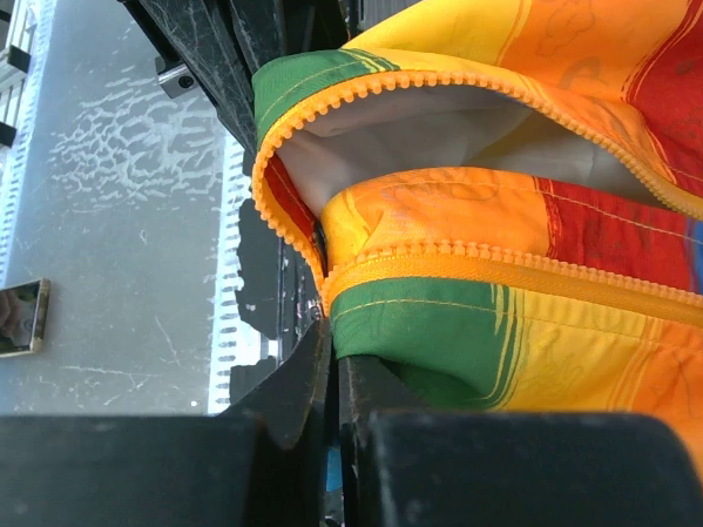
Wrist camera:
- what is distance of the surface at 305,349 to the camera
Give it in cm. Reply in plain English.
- Roughly 11.9 centimetres from the viewpoint.
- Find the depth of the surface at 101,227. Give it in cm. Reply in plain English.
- 51.1 centimetres.
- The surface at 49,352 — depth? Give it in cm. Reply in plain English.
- Somewhere near 50.3 centimetres.
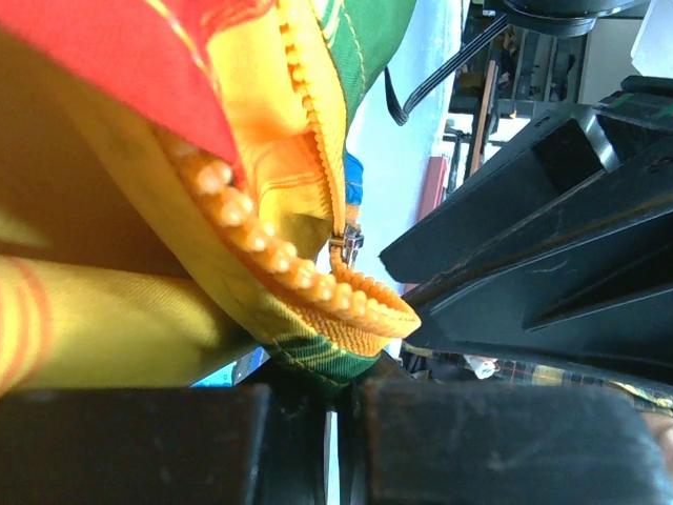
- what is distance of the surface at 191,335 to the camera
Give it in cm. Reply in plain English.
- Roughly 8.4 centimetres from the viewpoint.
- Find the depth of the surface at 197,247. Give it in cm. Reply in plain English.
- 7.7 centimetres.
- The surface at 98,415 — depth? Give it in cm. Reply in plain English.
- Somewhere near 3.3 centimetres.
